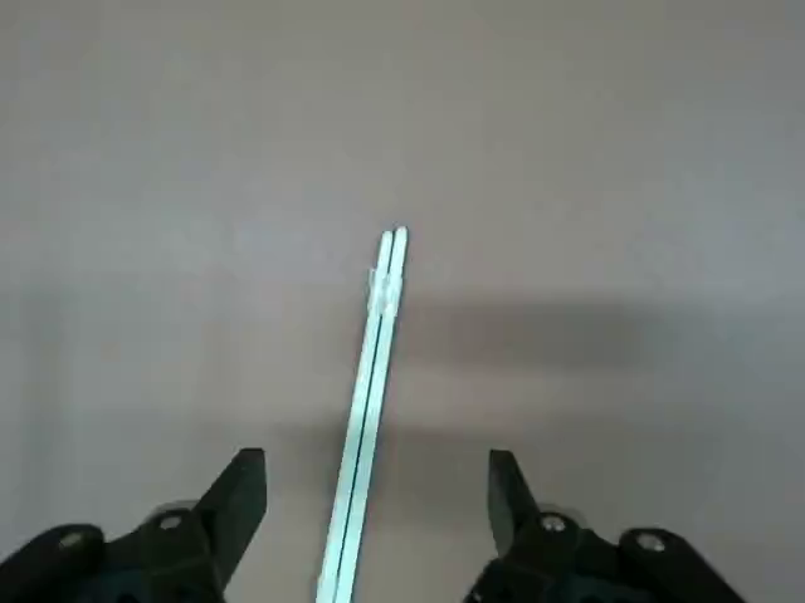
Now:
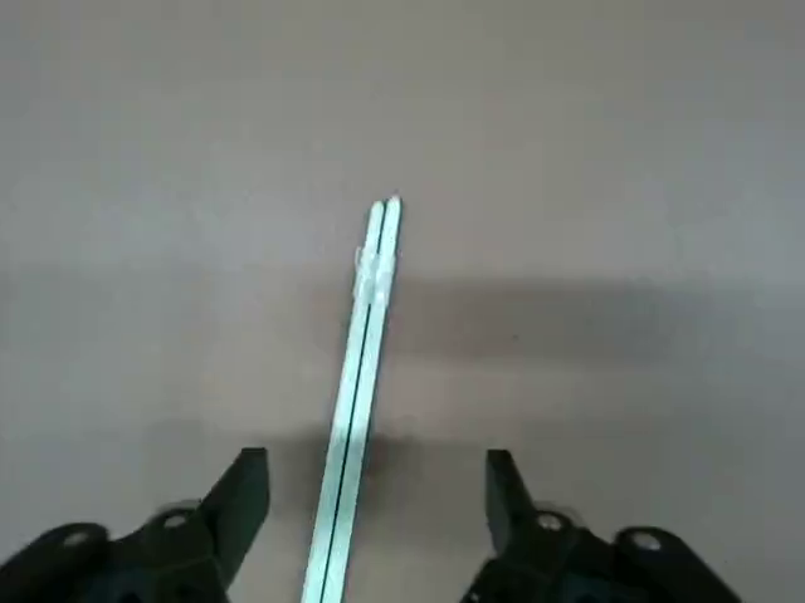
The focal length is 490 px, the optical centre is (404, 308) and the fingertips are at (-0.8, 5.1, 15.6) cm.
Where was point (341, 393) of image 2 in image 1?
[356, 392]
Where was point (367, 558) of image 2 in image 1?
[380, 537]
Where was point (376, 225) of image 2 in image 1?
[387, 249]
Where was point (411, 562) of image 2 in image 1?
[421, 541]
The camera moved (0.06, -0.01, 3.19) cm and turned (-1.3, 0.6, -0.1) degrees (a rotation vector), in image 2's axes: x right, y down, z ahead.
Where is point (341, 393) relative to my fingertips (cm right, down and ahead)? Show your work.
In image 1: (356, 392)
Lens distortion: small, but there's too little parallax to triangulate reliably
Depth ≈ 19.0 cm
Right of the camera = (x - centre x) × depth / focal length = (341 - 404) × 19.0 / 490 = -2.4 cm
Down from the camera = (y - centre y) × depth / focal length = (393 - 308) × 19.0 / 490 = 3.3 cm
From the fingertips = (right, down, depth) - fingertips = (-2.4, 3.3, 19.0) - (-0.8, 5.1, 15.6) = (-1.6, -1.8, 3.4) cm
Is that point where the fingertips would close? no
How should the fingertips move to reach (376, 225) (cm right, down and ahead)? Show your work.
In image 1: (387, 249)
Lens distortion: small, but there's too little parallax to triangulate reliably
Depth ≈ 18.7 cm
Right of the camera = (x - centre x) × depth / focal length = (376 - 404) × 18.7 / 490 = -1.1 cm
Down from the camera = (y - centre y) × depth / focal length = (225 - 308) × 18.7 / 490 = -3.2 cm
From the fingertips = (right, down, depth) - fingertips = (-1.1, -3.2, 18.7) - (-0.8, 5.1, 15.6) = (-0.3, -8.3, 3.1) cm
Is that point where the fingertips would close? no
